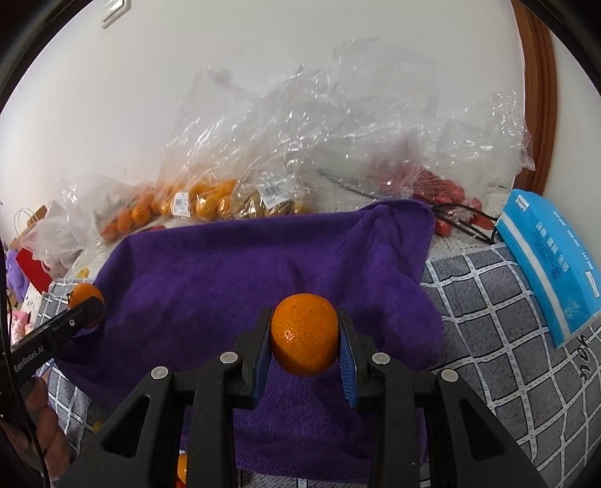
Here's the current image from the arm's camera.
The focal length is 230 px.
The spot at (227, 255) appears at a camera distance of 242 mm.
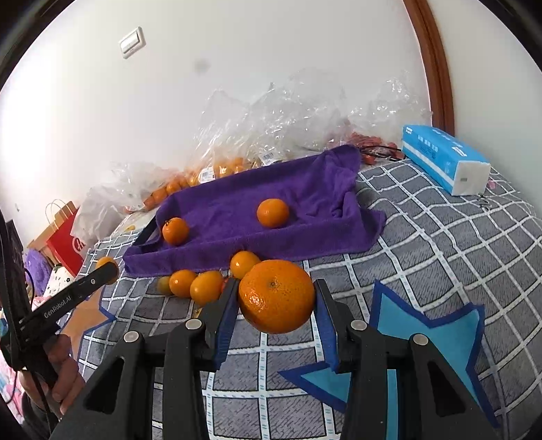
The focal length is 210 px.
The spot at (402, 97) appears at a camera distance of 345 mm.
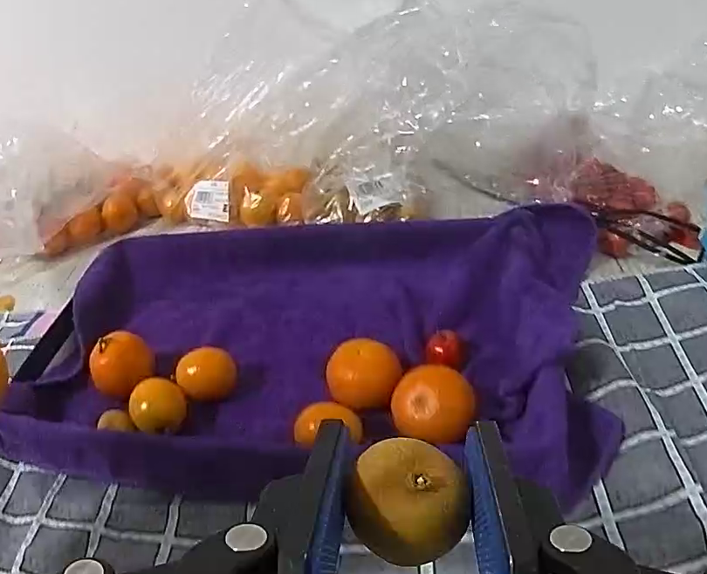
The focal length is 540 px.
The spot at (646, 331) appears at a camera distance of 302 mm.
